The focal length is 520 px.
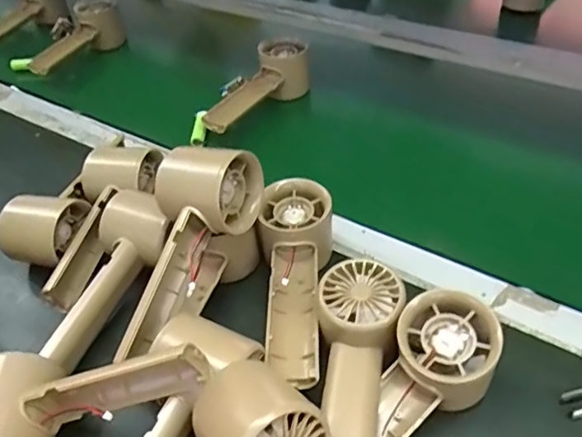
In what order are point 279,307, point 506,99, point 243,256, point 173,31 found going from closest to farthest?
point 279,307 < point 243,256 < point 506,99 < point 173,31

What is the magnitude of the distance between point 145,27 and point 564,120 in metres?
1.315

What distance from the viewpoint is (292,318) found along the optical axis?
0.357m

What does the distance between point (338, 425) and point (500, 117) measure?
0.620m

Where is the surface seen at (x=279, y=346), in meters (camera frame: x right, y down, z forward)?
(-0.007, 0.082, 0.338)

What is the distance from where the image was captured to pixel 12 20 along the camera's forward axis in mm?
788

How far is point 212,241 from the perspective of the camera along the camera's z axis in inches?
14.71

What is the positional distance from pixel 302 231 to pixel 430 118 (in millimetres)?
466

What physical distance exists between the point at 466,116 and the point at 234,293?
52.6 centimetres

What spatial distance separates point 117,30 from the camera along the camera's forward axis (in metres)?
0.750

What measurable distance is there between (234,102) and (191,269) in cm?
25.2

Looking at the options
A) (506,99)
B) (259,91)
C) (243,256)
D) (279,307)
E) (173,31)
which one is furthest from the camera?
(173,31)

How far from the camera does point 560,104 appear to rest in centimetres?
75.6

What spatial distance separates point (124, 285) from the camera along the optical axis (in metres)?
0.390

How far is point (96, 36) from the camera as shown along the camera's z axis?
720 mm

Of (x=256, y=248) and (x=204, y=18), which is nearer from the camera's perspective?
(x=256, y=248)

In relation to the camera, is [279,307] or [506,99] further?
[506,99]

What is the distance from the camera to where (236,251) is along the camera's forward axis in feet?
1.287

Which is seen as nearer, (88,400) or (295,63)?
(88,400)

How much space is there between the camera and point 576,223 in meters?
0.730

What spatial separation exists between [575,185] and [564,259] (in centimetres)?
10.5

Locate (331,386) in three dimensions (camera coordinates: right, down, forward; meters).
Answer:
(0.024, 0.100, 0.314)

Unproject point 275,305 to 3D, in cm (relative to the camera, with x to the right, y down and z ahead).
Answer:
(-1.1, 6.0, 36.3)
